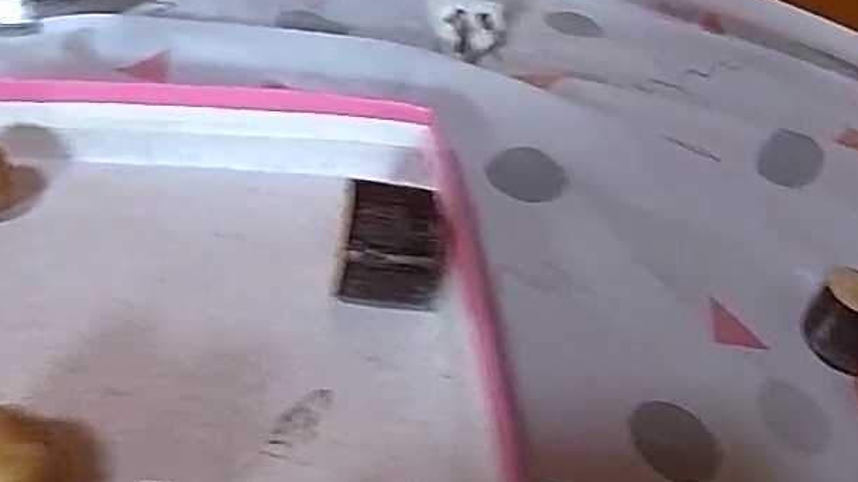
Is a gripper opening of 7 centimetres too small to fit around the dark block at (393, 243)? no
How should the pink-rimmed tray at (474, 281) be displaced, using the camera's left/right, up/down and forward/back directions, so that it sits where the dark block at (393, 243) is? left: 2.2 centimetres / up: 1.0 centimetres / forward: 0.4 centimetres
